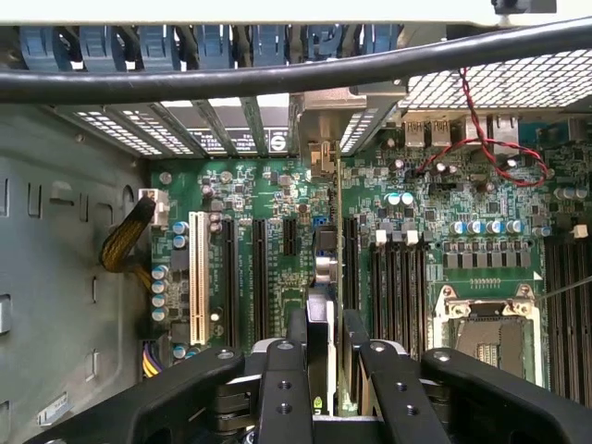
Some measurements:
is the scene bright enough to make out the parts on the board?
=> yes, it's lit well enough
Say the depth of the point located at <319, 362>. Measure in m.
=> Its depth is about 0.136 metres.
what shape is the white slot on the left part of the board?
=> it's a long, narrow rectangle.
Along the viewing direction, how far away is the processor socket located at <486, 334>, in m?
=> The depth is 0.249 metres.
Point <18, 302> and the motherboard located at <251, 194>: which one is nearer to the camera?
=> Point <18, 302>, it seems.
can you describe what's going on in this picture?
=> a black gripper is reaching into an open computer case, with a green circuit board full of slots and connectors below it. a thick black cable runs across the top, and a twisted red and black wire curves over the right side. the bare metal wall of the case is on the left.
